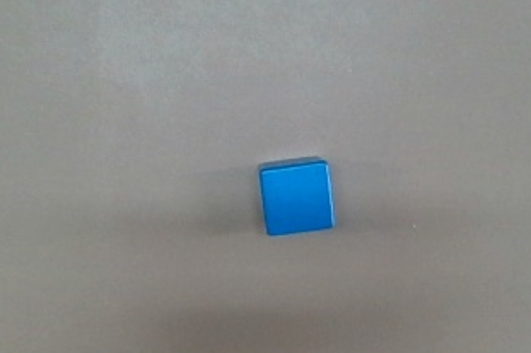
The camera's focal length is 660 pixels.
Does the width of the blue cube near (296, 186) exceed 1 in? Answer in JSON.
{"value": true}

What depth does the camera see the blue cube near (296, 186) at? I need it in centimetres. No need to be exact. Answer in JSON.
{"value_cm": 48}

